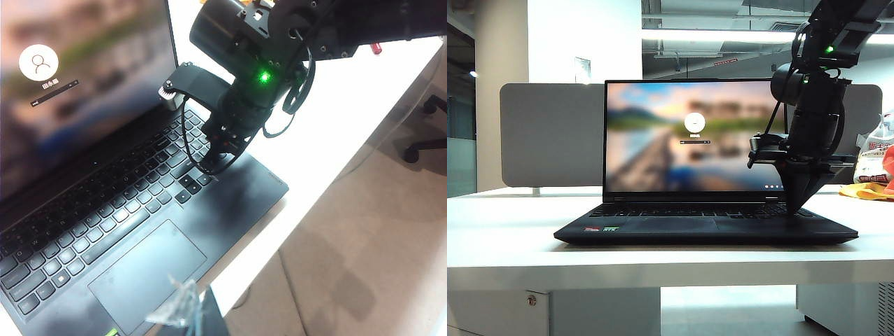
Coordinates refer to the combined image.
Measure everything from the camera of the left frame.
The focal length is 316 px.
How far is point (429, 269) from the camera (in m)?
1.23
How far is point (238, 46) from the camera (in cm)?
29.9
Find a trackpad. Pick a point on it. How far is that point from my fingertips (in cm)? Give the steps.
Where the fingertips would meet: pixel (198, 296), depth ≈ 9.5 cm
Trackpad: pixel (143, 274), depth ≈ 38.1 cm
Forward = object depth - fingertip depth = 38.1 - 9.5 = 28.6 cm
Right of the fingertips ≈ -9.3 cm
Down from the fingertips ≈ 8.8 cm
Distance = sqrt(forward^2 + right^2 + down^2) = sqrt(28.6^2 + (-9.3)^2 + 8.8^2) = 31.3 cm
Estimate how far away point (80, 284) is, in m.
0.37
